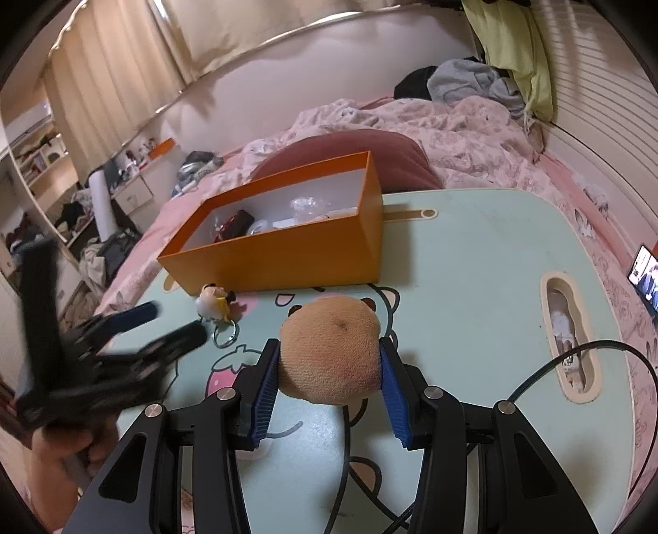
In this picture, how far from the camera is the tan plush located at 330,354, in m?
approximately 0.099 meters
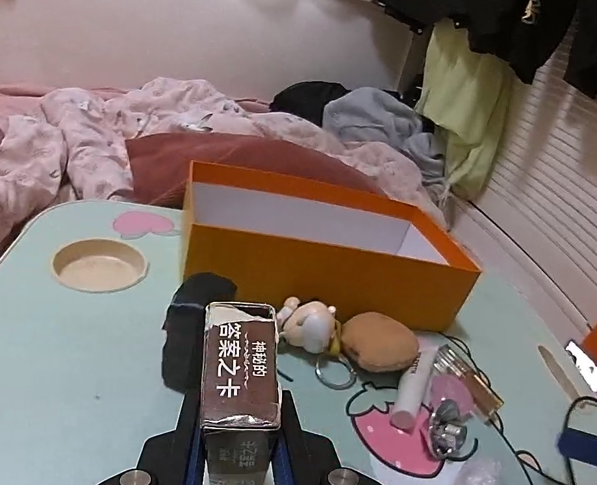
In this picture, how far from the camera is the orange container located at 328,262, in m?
approximately 0.268 meters
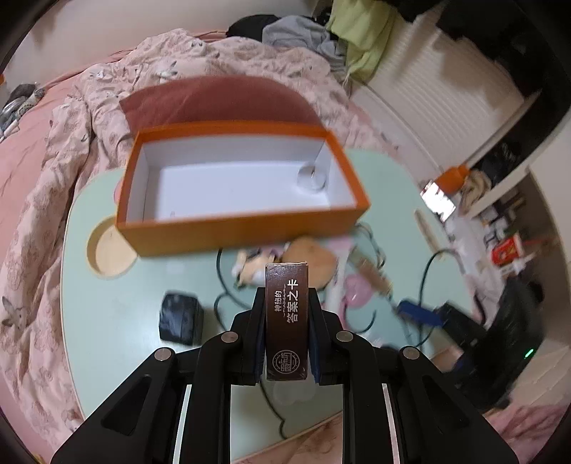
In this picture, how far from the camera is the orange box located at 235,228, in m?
approximately 0.181 meters
